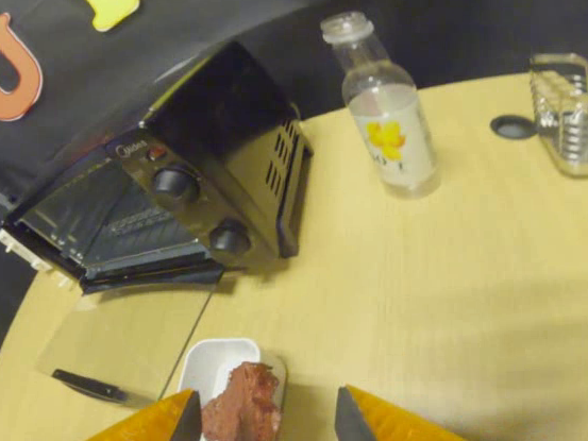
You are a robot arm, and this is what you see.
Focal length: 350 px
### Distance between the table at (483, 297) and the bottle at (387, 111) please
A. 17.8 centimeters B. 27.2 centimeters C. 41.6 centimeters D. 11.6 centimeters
A.

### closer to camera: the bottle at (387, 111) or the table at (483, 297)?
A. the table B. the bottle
A.

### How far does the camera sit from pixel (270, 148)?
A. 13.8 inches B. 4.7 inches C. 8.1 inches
A.

